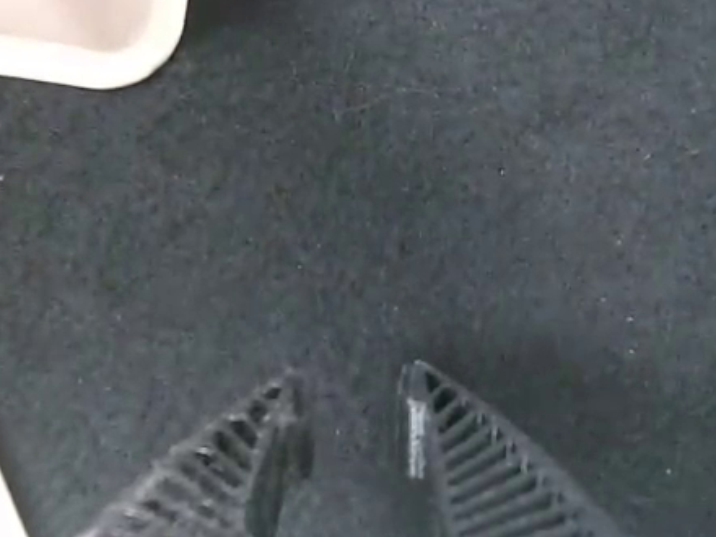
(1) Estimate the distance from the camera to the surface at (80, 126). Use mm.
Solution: 173 millimeters
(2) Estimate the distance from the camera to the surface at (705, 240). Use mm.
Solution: 167 millimeters
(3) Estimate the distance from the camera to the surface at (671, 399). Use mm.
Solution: 159 millimeters
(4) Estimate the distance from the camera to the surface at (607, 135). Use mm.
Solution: 172 millimeters
